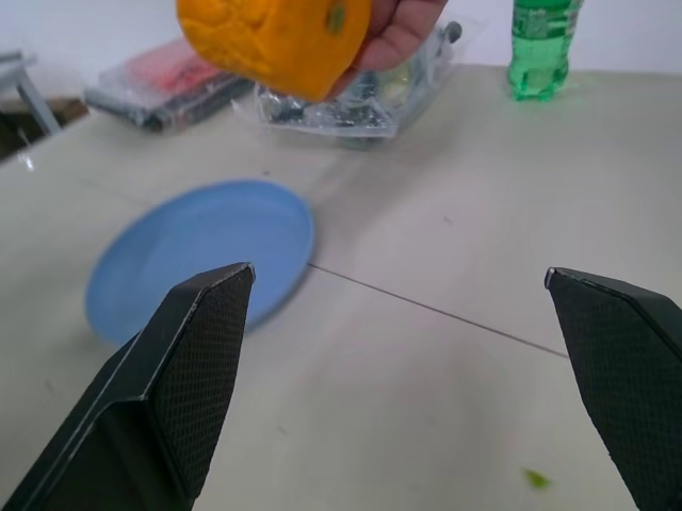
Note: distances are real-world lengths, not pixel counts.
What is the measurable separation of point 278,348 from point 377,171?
0.709 feet

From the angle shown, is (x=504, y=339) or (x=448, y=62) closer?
(x=504, y=339)

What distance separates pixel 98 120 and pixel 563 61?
687 millimetres

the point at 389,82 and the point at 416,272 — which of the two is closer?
the point at 416,272

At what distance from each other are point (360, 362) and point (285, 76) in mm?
190

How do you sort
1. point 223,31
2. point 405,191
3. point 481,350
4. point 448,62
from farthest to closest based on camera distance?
point 448,62
point 405,191
point 481,350
point 223,31

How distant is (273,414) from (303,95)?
0.639 ft

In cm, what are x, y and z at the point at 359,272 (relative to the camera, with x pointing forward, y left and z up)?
(33.9, -1.9, -1.3)

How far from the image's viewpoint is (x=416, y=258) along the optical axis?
339 mm

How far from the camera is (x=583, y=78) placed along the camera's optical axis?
0.482 metres

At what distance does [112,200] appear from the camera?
50.8 centimetres

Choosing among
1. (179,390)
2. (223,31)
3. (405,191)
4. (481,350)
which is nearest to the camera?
(179,390)

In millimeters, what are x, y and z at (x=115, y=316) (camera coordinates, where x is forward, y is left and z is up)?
(351, 185, -52)

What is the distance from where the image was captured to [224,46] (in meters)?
0.165

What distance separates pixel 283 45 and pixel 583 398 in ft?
0.500

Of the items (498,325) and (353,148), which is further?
(353,148)

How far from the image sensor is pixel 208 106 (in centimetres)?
65.5

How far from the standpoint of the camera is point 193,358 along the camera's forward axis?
69 mm

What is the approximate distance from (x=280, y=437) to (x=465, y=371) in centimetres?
12.3

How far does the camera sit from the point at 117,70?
0.709 meters

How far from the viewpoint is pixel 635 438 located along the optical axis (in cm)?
7.2

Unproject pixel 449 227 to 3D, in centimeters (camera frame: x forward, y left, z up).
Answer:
(35.7, -9.6, 2.4)

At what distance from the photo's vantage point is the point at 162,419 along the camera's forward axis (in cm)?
6.0
